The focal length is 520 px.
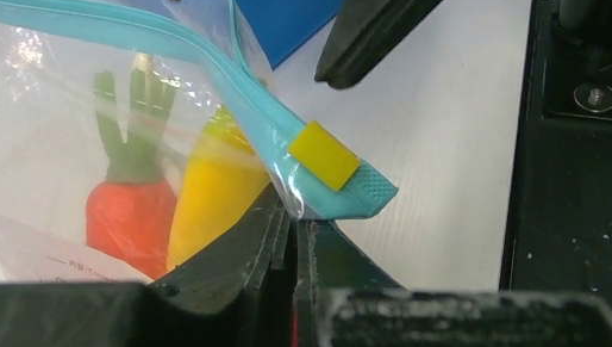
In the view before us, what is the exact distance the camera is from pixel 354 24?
0.133 meters

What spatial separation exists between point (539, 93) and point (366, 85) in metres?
0.141

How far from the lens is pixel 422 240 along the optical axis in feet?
1.170

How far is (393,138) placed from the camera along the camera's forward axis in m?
0.409

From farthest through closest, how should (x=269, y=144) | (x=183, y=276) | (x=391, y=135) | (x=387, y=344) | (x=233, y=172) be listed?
(x=391, y=135)
(x=233, y=172)
(x=269, y=144)
(x=183, y=276)
(x=387, y=344)

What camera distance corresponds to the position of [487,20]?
1.515ft

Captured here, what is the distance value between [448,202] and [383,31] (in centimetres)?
25.8

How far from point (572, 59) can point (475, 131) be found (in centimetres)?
10.3

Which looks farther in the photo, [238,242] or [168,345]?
[238,242]

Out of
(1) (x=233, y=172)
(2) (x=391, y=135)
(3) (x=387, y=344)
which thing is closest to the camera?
(3) (x=387, y=344)

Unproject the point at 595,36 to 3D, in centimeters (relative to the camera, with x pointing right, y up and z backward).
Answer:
(23.0, 10.9, -39.7)

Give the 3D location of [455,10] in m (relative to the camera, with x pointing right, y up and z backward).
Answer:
(0.142, 0.155, -0.478)

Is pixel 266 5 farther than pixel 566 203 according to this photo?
Yes

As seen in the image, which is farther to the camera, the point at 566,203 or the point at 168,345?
the point at 566,203

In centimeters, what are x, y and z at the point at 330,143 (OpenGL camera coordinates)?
(0.5, 0.7, -11.4)

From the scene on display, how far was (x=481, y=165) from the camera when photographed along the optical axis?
38.0cm

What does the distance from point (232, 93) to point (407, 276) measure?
0.812ft

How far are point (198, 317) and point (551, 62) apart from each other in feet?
1.420

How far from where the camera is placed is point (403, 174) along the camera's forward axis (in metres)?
0.389

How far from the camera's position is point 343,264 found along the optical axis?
0.090m

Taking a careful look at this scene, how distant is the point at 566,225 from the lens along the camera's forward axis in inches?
13.40

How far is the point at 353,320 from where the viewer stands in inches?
1.32
